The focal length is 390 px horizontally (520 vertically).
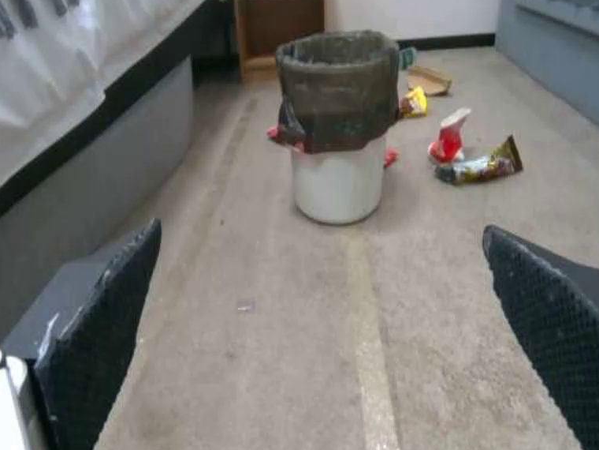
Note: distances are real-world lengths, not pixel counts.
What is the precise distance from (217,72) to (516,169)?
1430 mm

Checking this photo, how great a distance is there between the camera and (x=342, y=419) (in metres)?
0.50

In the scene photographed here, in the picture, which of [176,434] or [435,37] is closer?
[176,434]

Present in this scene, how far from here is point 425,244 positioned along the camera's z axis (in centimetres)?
78.4

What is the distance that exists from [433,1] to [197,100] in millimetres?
1182

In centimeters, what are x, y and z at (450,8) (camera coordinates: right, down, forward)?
(72.0, -77.9, 191.1)

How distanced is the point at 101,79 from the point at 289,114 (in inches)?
14.26

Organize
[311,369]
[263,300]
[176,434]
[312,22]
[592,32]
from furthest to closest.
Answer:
[312,22] > [592,32] > [263,300] > [311,369] > [176,434]

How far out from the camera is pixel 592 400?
0.282ft

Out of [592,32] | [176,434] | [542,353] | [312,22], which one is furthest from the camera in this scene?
[312,22]

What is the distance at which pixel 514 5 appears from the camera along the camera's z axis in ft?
5.56

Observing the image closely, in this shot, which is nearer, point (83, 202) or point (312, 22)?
point (83, 202)

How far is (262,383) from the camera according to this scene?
21.62 inches

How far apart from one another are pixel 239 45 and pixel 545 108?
1169 mm

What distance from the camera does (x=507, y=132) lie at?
117.2 centimetres

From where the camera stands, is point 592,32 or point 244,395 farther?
point 592,32

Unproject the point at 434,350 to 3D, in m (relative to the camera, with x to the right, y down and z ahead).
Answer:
(0.197, 0.138, 0.582)

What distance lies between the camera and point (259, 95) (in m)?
1.60

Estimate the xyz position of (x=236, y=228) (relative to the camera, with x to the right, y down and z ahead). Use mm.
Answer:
(-141, 6, 858)

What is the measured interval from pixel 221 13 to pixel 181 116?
77.8 centimetres

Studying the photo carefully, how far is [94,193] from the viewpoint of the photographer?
2.584 feet

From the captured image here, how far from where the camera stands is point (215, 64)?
1.99m

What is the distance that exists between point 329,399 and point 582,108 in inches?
46.03
